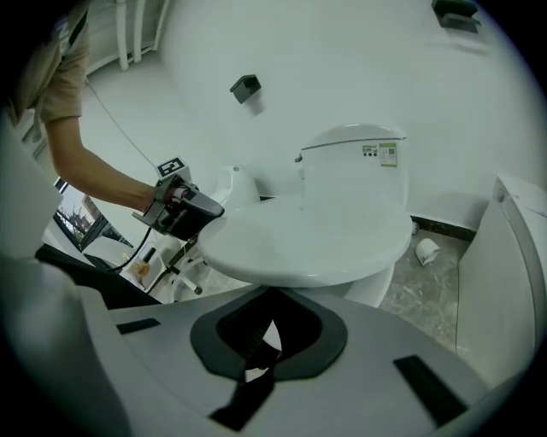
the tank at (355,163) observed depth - 37 cm
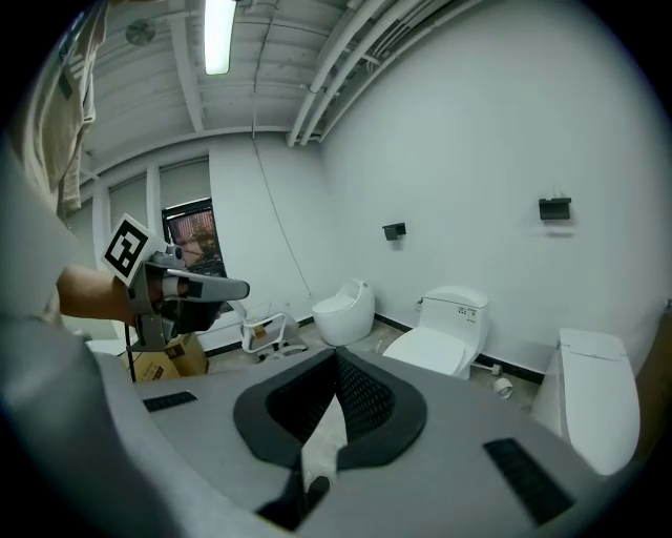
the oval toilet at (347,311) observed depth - 145 cm
